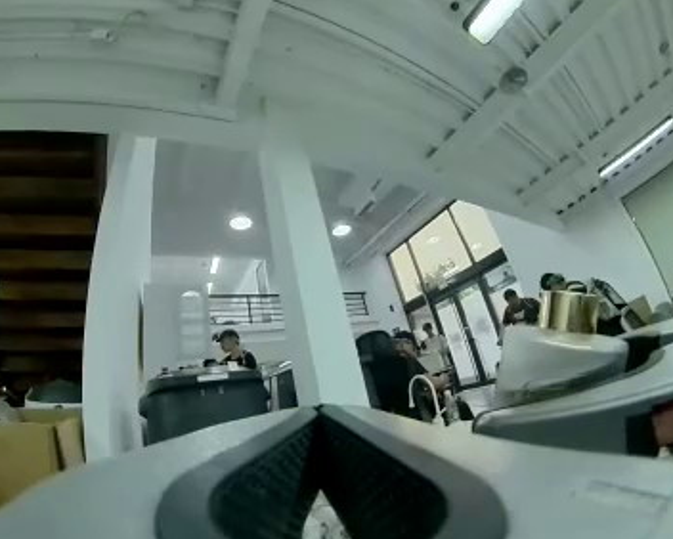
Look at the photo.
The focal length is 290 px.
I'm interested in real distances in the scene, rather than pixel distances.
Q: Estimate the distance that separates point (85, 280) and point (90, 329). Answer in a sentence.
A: Measured in 3D, the distance from point (85, 280) to point (90, 329) is 4.2 ft.
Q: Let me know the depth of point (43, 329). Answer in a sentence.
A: The distance between the lens and point (43, 329) is 5.1 ft.
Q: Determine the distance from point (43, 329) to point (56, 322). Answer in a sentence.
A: Point (56, 322) lies at a distance from point (43, 329) of about 0.6 ft.
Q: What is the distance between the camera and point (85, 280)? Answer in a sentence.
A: From where the picture was taken, point (85, 280) is about 5.6 ft away.
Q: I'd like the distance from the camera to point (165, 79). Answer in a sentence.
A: The z-distance from the camera to point (165, 79) is 4.3 ft.
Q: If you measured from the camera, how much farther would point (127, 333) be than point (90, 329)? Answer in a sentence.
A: The difference in camera distance, point (127, 333) minus point (90, 329), is 1.5 ft.
